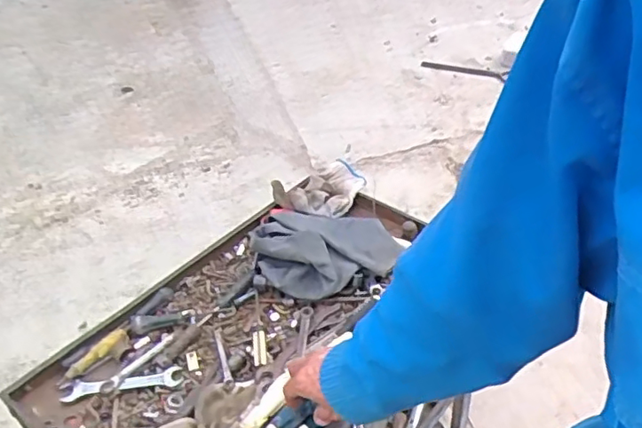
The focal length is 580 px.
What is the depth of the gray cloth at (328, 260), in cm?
95.4
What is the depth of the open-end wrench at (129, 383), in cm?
81.3
